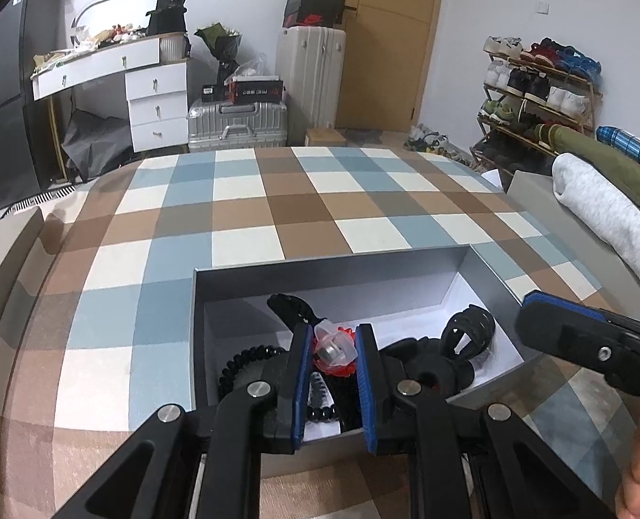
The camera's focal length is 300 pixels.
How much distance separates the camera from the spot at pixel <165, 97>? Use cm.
119.9 cm.
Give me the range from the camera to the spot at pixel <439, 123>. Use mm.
1956 mm.
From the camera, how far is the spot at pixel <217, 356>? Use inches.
6.5 in.
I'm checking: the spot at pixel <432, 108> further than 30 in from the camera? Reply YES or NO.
YES.
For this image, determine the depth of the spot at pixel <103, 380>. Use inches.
5.7 in.
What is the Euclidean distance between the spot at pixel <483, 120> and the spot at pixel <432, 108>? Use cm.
77.5 cm.
